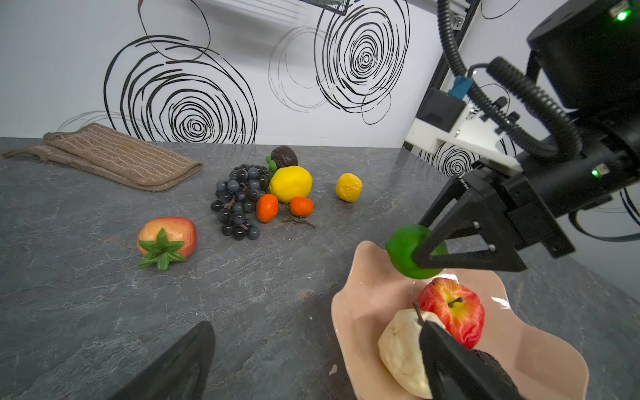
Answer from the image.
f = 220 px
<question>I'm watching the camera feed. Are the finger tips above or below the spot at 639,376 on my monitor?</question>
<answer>above</answer>
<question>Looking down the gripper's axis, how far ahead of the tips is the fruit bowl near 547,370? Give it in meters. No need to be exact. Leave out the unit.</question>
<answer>0.07</answer>
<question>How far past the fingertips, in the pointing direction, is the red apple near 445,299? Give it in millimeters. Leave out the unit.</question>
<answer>108</answer>
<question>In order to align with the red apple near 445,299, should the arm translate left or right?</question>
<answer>right</answer>
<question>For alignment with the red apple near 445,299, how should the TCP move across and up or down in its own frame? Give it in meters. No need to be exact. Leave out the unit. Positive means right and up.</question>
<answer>[0.14, -0.10]</answer>
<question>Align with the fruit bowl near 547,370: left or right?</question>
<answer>right</answer>
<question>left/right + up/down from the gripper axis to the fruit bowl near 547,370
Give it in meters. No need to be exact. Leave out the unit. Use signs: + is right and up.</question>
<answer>[0.24, -0.16]</answer>
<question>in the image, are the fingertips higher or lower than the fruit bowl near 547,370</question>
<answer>higher</answer>
